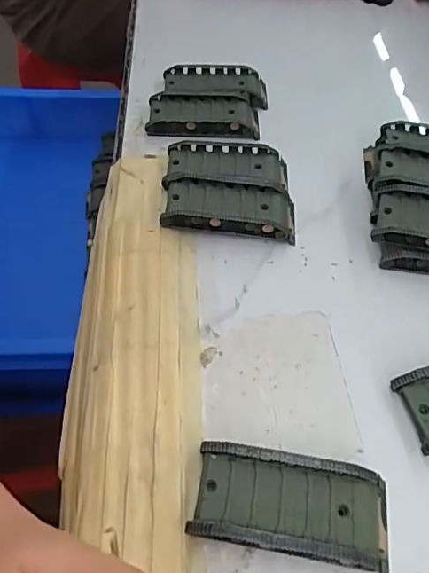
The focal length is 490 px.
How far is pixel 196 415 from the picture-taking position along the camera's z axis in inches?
11.29

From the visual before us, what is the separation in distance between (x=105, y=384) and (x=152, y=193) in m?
0.159

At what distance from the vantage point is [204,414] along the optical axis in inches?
11.35

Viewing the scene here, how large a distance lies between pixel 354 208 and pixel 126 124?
0.214 meters

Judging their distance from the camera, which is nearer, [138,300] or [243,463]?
[243,463]

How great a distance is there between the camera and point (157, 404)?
0.284 metres

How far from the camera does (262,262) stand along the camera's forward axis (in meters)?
0.353

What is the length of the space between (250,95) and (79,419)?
310mm

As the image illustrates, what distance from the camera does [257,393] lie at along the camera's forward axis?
0.299m

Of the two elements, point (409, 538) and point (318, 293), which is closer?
point (409, 538)

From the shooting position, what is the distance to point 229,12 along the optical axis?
59.1cm

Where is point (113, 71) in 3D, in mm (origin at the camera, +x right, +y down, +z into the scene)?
(-206, -435, 974)

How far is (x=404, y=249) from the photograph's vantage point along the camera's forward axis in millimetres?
345

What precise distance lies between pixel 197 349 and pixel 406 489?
139 mm

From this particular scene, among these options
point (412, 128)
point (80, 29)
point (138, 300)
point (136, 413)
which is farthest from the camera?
point (80, 29)

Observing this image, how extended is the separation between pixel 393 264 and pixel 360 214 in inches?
2.07

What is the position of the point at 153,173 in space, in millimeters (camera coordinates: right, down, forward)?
(-49, -92, 396)

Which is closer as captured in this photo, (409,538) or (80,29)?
(409,538)

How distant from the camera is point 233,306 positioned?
33.1 centimetres

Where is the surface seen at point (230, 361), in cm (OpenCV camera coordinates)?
(1.0, 4.6, 30.9)

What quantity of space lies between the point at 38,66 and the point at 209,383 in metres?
0.957

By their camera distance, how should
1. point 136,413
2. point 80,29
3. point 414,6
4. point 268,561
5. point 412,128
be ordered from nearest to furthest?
point 268,561 < point 136,413 < point 412,128 < point 414,6 < point 80,29

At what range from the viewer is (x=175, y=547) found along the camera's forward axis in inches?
9.94
